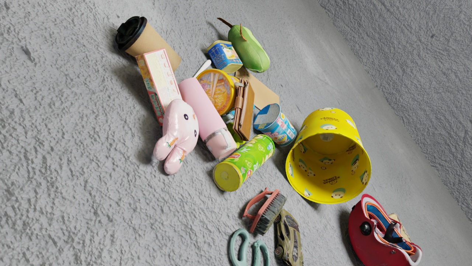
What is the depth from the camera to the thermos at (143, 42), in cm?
78.3
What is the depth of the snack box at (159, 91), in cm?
73.7
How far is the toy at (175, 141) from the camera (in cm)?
70.1
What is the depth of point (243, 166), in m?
0.80
